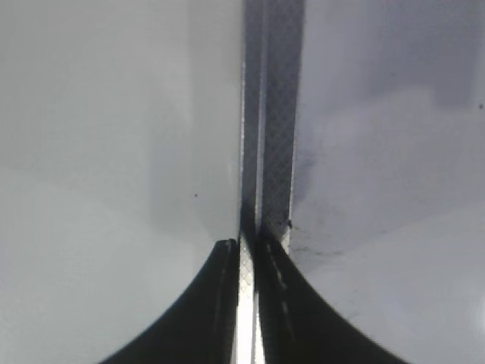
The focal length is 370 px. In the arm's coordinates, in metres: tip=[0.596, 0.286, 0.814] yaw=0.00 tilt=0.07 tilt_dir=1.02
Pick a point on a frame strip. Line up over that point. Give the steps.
Frame strip: at (246, 246)
Spot straight below the gripper: (249, 261)
Error right in the picture ≈ -0.001 m
Error up in the picture ≈ 0.006 m
Picture right, in the arm's axes = (cos(yaw), sin(yaw)) = (cos(0.00), sin(0.00)) = (1.000, 0.000)
Picture up, in the arm's axes = (-sin(yaw), cos(yaw)) = (0.000, 1.000)
Move = error right × picture right + error up × picture up = -0.001 × (1.000, 0.000) + 0.006 × (0.000, 1.000) = (-0.001, 0.006) m
Target = tip + move = (0.596, 0.286) + (-0.001, 0.006) = (0.595, 0.292) m
Distance to move = √((-0.001)² + 0.006²) = 0.006 m
Already lined up (within 0.02 m)? 0.006 < 0.02, so yes
